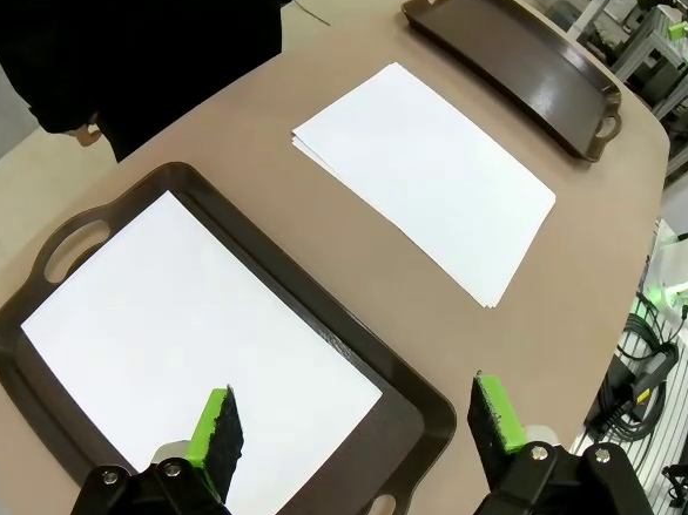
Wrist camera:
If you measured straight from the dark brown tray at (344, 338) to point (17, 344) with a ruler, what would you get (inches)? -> 12.8 in.
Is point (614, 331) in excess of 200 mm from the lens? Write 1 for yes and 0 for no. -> 1
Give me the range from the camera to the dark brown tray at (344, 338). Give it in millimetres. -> 394 mm.
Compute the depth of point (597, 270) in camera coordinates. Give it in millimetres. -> 512 mm.
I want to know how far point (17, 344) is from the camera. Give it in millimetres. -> 319 mm.
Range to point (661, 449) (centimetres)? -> 59.9 cm.
